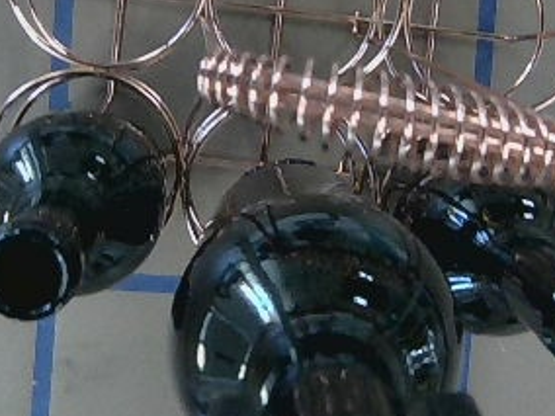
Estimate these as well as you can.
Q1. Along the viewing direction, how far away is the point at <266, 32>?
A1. 50.0 centimeters

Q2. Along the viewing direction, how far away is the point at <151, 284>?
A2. 51.7 centimeters

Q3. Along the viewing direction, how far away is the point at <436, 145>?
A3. 18.8 centimeters

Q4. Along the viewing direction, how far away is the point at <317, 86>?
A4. 18.5 centimeters

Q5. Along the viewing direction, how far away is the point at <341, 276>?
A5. 20.2 centimeters

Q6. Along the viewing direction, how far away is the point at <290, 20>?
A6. 49.9 centimeters

